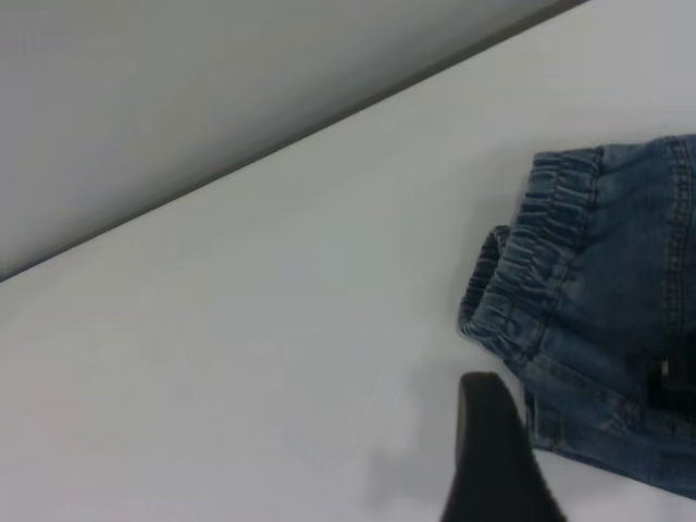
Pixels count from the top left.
What's the distance from my viewpoint to pixel x=139, y=337? In m, please. Number only.
0.525
I need to know: is pixel x=17, y=253 nearer the camera than pixel x=97, y=483 is? (Y/N)
N.
Range to pixel x=455, y=291? In m, please. Number only.
0.476
Tell me if pixel x=607, y=100 is nearer to the camera than 0.34 m. (Y/N)
N.
